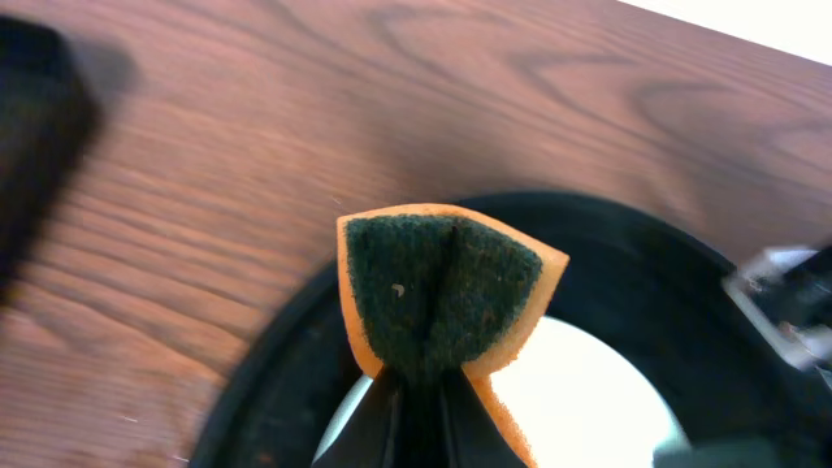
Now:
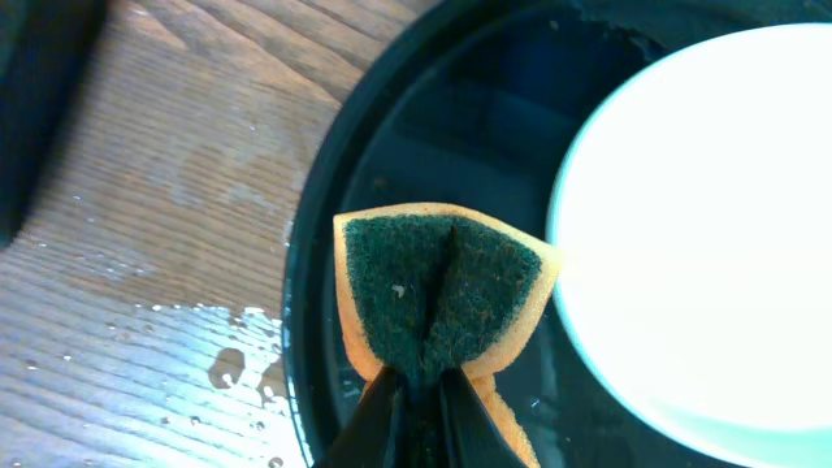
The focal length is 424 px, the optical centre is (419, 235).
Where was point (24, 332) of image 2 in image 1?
out of view
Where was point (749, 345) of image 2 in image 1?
out of view
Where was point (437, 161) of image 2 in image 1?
[325, 425]
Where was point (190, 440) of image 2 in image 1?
out of view
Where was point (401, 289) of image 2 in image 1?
moved
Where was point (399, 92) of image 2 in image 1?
[282, 362]
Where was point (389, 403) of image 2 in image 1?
on the gripper
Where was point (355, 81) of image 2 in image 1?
[240, 352]
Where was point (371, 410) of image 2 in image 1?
on the gripper
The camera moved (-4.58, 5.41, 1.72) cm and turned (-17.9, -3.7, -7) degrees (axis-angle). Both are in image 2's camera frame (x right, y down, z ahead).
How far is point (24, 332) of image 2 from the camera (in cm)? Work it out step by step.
In image 1: out of view, so can't triangulate
Depth: about 17.8 cm
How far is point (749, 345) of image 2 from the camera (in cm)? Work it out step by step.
In image 1: out of view, so can't triangulate
Depth: about 18.2 cm
